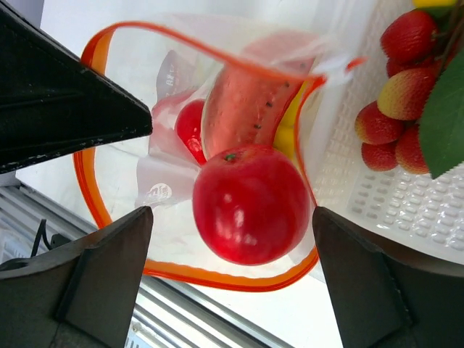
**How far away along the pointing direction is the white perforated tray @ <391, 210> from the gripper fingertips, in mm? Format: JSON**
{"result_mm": 79}

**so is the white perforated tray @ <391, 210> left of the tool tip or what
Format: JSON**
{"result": false}

